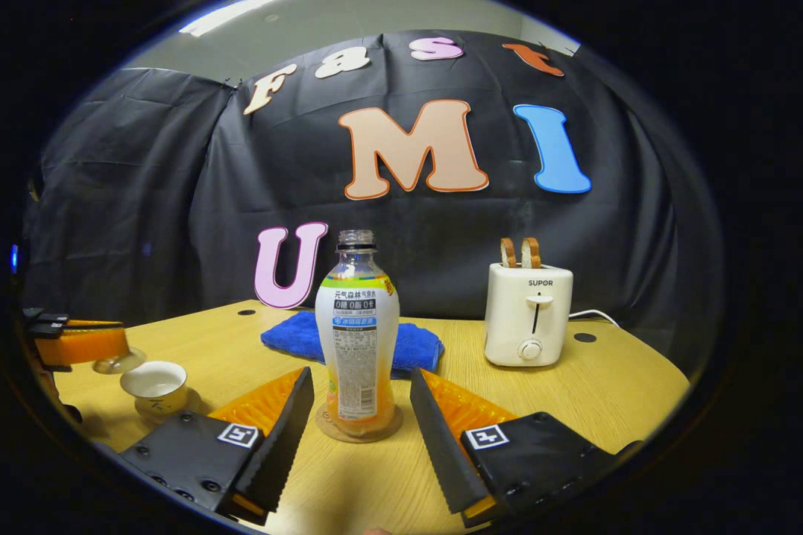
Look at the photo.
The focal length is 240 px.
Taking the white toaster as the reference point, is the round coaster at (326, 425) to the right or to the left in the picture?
Left.

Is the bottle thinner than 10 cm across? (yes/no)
Yes.

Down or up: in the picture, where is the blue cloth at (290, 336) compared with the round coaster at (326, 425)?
Up.

